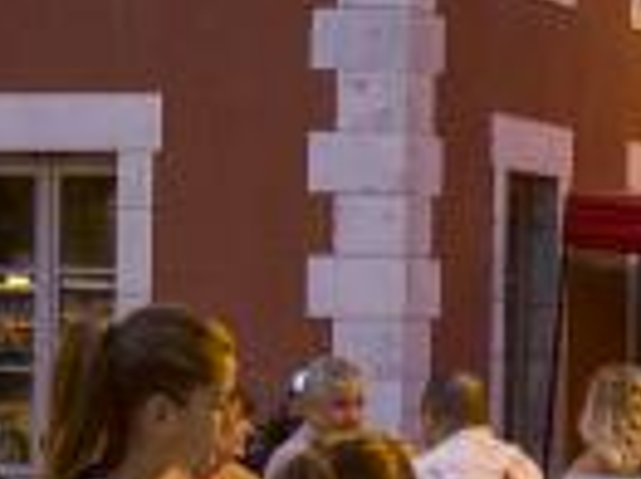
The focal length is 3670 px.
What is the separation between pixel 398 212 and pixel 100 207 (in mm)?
1679

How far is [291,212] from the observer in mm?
17803

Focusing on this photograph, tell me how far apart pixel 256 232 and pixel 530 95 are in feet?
7.08

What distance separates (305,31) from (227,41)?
393mm

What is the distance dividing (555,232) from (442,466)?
7.05 meters

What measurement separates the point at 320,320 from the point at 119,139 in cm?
136

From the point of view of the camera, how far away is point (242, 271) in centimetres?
1788

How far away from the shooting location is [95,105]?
716 inches

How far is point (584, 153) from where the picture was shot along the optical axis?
20.4 m

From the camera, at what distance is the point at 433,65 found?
1778cm

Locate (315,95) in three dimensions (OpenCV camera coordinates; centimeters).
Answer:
(-2, -69, 1781)

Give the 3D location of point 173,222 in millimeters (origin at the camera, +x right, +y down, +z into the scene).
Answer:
(-703, -82, 18052)

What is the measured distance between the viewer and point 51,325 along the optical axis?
1822 centimetres

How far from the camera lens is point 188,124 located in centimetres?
1805

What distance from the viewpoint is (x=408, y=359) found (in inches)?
695

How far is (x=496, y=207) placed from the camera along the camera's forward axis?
61.7 ft

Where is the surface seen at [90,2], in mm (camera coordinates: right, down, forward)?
(-1105, -1152, 18164)

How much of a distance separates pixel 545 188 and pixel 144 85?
2.78m
